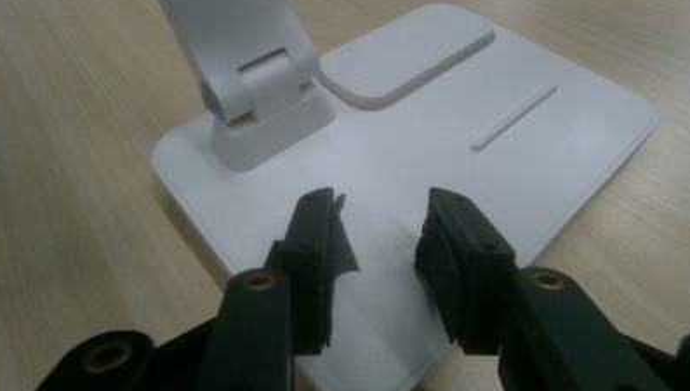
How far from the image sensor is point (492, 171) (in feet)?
0.429

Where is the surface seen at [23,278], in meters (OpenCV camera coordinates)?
(-0.110, 0.029, 0.129)

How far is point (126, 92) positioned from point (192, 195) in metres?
0.102

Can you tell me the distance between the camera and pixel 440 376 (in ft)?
0.340

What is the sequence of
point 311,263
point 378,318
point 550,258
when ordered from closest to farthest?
point 311,263, point 378,318, point 550,258

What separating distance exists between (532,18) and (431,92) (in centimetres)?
12.0

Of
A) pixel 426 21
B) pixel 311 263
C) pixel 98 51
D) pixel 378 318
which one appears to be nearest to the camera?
pixel 311 263

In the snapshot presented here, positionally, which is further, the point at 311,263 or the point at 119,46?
the point at 119,46

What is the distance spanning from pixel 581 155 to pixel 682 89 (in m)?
0.093

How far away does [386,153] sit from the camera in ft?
0.448

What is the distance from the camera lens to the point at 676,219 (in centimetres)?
13.2

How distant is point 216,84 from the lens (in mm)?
115

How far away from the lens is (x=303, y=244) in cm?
7.5

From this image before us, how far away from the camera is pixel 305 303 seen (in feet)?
0.238

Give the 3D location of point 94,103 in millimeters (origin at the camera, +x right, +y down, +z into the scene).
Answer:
(-124, -46, 187)

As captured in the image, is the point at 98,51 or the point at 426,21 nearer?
the point at 426,21

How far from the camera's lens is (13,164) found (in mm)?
163

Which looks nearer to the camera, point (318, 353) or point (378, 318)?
point (318, 353)

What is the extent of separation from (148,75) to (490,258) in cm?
19.9

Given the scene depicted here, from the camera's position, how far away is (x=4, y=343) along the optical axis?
115 mm

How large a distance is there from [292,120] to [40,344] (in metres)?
0.106

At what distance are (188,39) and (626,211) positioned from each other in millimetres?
158

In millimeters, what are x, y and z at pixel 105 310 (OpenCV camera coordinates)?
(-77, 37, 120)
